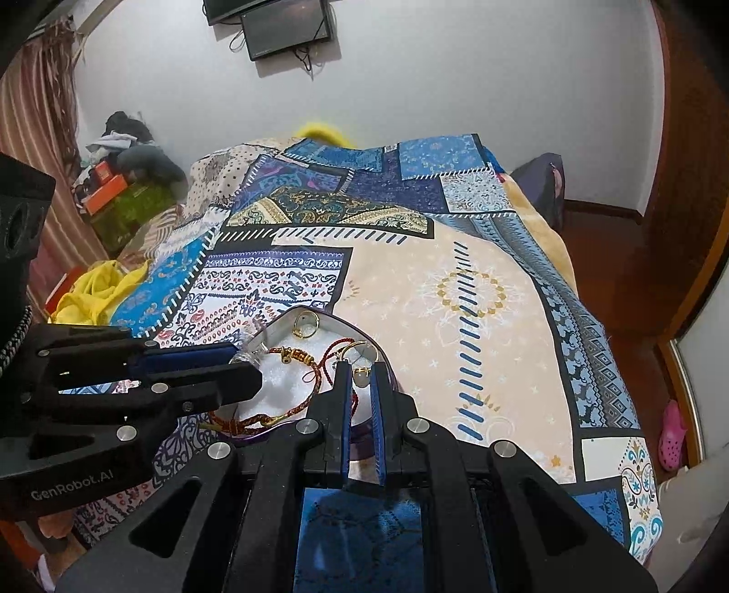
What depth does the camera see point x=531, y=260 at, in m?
0.30m.
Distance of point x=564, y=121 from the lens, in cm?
90cm.
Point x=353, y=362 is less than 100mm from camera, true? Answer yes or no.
No.
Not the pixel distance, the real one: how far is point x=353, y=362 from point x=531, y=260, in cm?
27cm.
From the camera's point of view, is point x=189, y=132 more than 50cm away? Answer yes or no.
Yes.
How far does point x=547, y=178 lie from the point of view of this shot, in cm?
94cm.
